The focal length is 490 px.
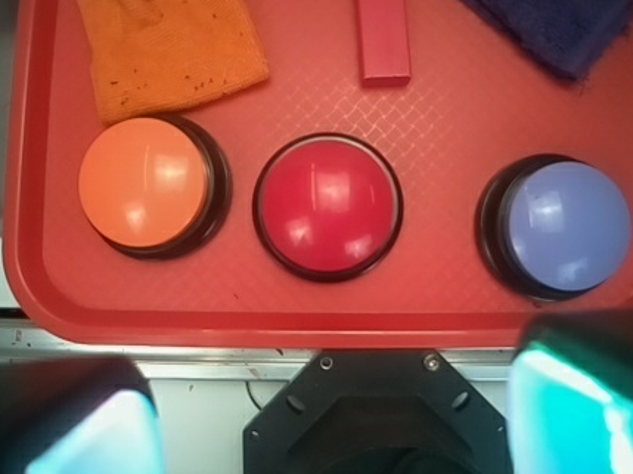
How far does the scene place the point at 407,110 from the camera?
0.284 metres

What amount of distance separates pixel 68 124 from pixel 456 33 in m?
0.243

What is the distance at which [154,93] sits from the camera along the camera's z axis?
0.285 m

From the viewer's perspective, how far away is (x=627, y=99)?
0.279 metres

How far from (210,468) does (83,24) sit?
28.3cm

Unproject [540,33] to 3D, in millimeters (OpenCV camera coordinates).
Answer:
(130, -118, 269)

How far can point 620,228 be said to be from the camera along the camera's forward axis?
246 mm

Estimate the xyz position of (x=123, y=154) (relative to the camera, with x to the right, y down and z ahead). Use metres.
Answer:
(-0.105, -0.044, 0.264)

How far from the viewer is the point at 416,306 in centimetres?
28.2

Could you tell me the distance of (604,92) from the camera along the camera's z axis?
280 mm

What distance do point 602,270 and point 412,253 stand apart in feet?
0.333

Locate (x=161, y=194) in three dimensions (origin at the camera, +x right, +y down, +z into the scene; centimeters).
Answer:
(-8.3, -2.3, 26.1)

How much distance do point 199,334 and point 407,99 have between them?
0.181 meters

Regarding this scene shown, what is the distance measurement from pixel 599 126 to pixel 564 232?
8.6cm

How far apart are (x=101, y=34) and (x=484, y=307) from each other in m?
0.282

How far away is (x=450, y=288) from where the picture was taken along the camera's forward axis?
280mm

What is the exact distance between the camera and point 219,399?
293 millimetres

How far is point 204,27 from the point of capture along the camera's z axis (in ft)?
0.931
